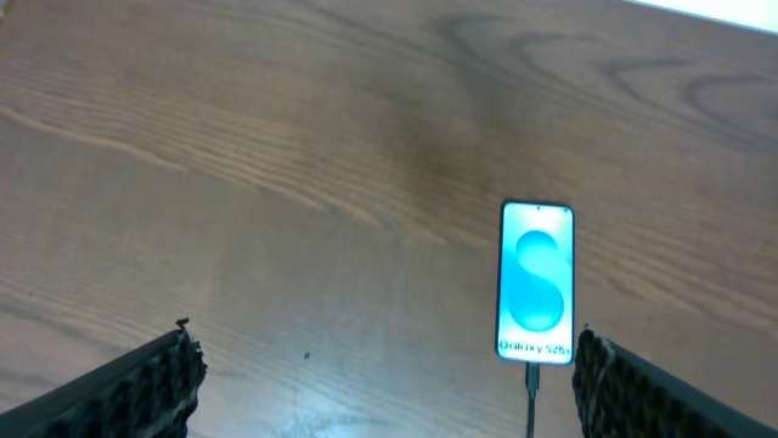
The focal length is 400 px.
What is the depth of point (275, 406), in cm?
38.1
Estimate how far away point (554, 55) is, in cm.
45.9
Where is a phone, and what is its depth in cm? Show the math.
Pixel: (536, 285)
Opposite edges: (534, 361), (538, 202)
Span in the image = √((538 − 534)² + (361 − 202)²) = 159 px
Real span ≈ 15.9 cm
Depth = focal length × real span ÷ span in the image = 400 × 15.9 ÷ 159 = 40.0 cm
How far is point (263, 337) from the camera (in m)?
0.394
